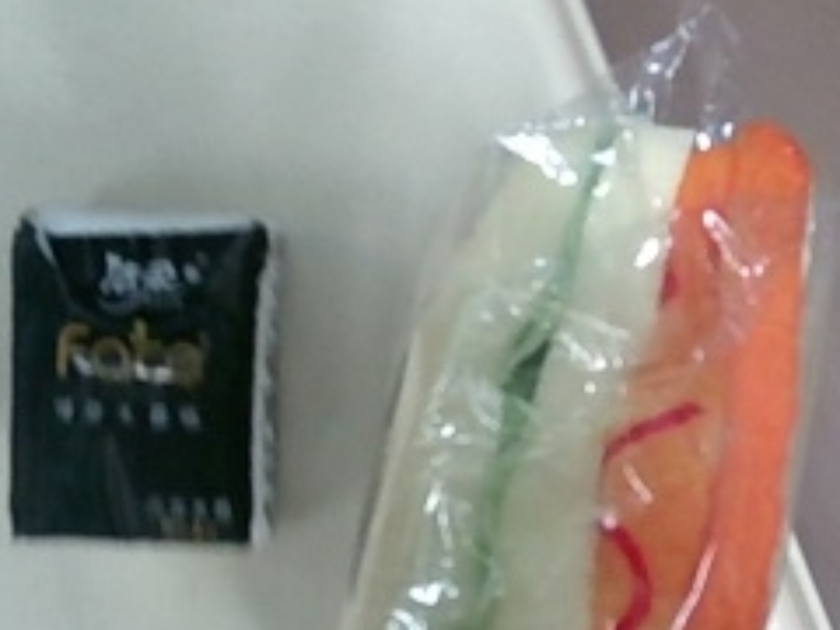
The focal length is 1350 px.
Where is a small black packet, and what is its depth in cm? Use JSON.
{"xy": [145, 313], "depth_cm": 29.0}
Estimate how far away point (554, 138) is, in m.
0.17
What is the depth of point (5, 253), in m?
0.32
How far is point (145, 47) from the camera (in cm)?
31.6
